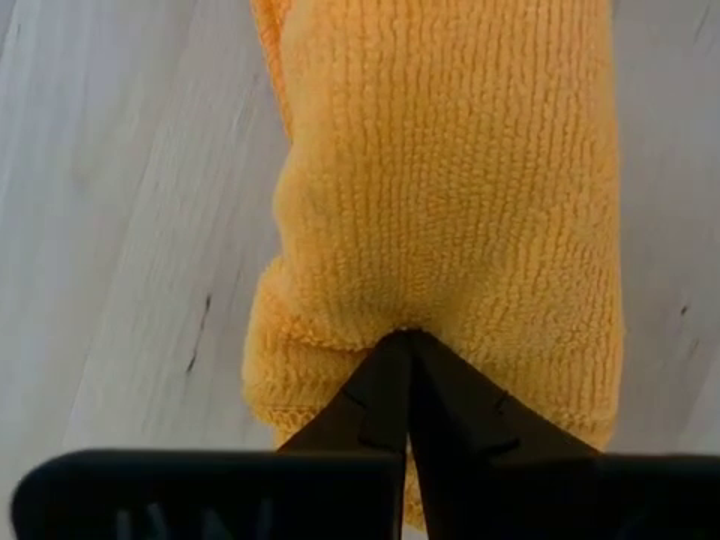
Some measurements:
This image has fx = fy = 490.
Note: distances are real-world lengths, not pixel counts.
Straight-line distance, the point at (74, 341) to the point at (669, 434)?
~14.0 cm
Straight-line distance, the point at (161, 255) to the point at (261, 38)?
~5.3 cm
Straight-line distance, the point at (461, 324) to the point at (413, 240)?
~1.9 cm
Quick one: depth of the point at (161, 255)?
Depth: 11.3 cm.
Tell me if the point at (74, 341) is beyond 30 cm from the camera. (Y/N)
N
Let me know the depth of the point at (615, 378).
It's about 9.3 cm away.
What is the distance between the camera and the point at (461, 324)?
Maybe 9.3 cm.
